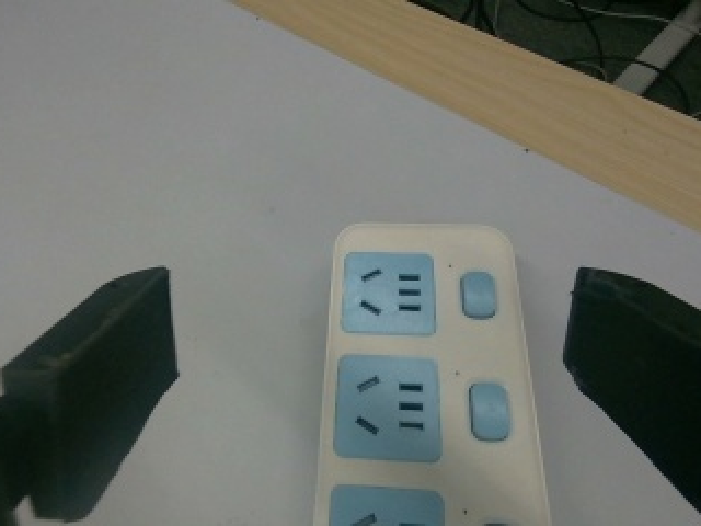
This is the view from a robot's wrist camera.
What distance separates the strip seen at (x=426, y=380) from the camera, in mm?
161 mm
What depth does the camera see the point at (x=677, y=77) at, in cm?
117.6 cm
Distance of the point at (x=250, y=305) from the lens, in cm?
21.2 cm
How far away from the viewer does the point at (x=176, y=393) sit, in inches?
7.6 in
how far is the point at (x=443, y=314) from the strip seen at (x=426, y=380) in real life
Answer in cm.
2.5 cm
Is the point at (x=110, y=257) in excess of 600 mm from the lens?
no
